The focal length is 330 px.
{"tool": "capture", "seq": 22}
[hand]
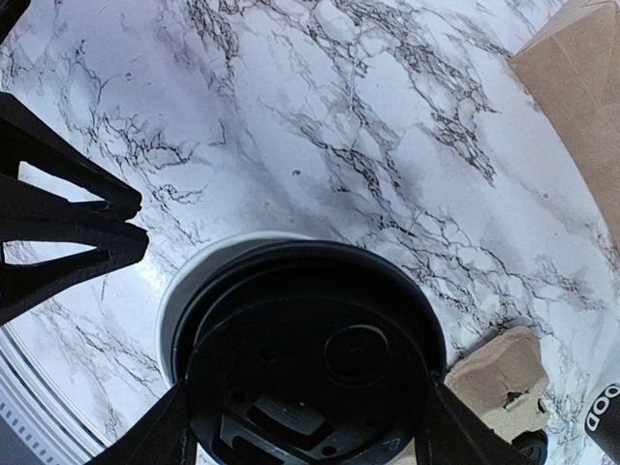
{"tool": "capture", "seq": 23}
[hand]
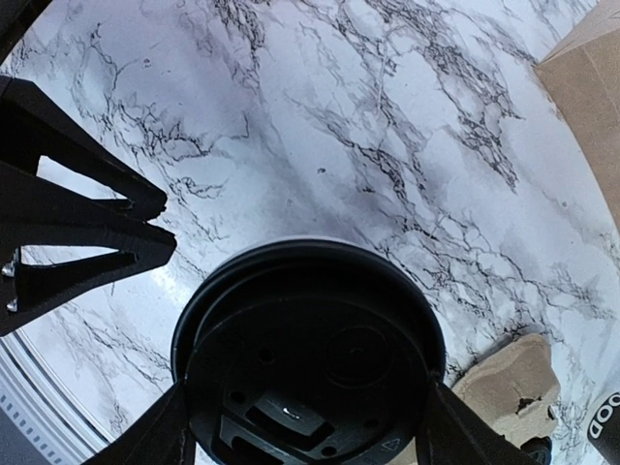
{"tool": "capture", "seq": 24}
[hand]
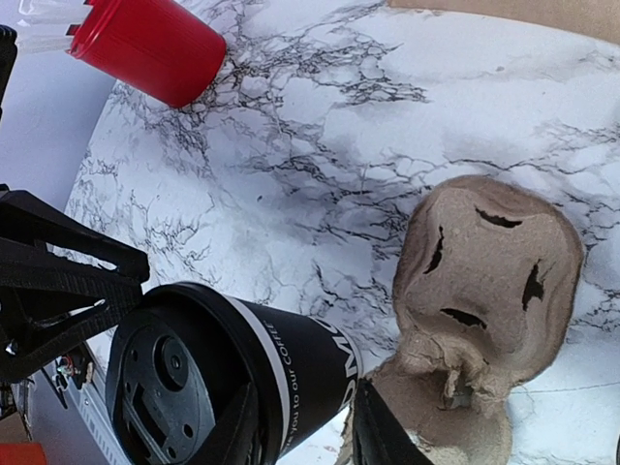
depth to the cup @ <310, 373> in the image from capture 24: 117 millimeters
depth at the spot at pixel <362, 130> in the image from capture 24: 223 millimeters
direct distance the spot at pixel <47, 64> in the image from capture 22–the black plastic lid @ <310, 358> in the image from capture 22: 300 millimeters
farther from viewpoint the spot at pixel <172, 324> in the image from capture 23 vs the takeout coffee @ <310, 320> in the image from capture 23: The spot at pixel <172, 324> in the image from capture 23
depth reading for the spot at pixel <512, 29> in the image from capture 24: 174 millimeters
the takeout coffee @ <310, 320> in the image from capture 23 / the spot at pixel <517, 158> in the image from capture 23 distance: 216 millimeters
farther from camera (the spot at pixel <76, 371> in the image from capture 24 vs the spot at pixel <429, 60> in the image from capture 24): The spot at pixel <76, 371> in the image from capture 24
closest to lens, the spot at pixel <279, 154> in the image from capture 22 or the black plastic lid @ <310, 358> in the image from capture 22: The black plastic lid @ <310, 358> in the image from capture 22
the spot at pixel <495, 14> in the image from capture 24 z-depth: 178 millimeters
